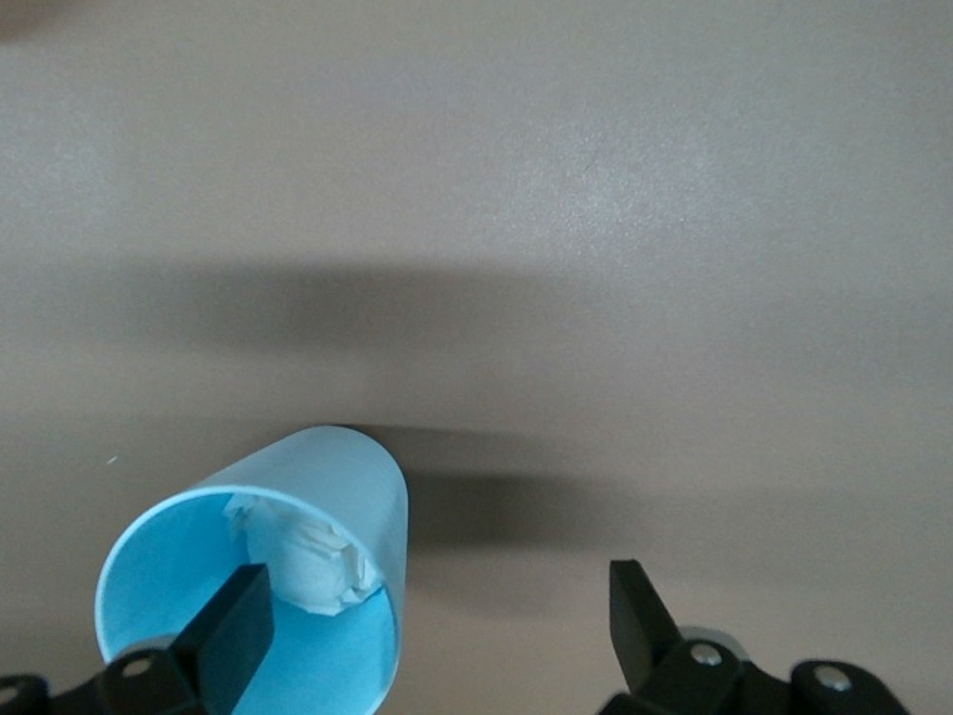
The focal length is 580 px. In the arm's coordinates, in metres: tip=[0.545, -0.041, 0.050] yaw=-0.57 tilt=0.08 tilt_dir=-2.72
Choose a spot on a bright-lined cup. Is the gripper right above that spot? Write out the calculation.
Bright-lined cup: pixel (329, 477)
Spot straight below the gripper: (456, 489)
Error right in the image ≈ -0.032 m
Error up in the image ≈ 0.026 m
Image right, in the arm's axes = (cos(yaw), sin(yaw)) = (cos(-0.57), sin(-0.57)) = (0.842, -0.540)
Image up, in the arm's axes = (-sin(yaw), cos(yaw)) = (0.540, 0.842)
Move = error right × image right + error up × image up = -0.032 × (0.842, -0.540) + 0.026 × (0.540, 0.842) = (-0.013, 0.039) m
New position = tip + move = (0.545, -0.041) + (-0.013, 0.039) = (0.532, -0.002) m
Distance to move = √((-0.013)² + 0.039²) = 0.041 m
Lined up (within 0.02 m)? 0.041 ≥ 0.02, so no
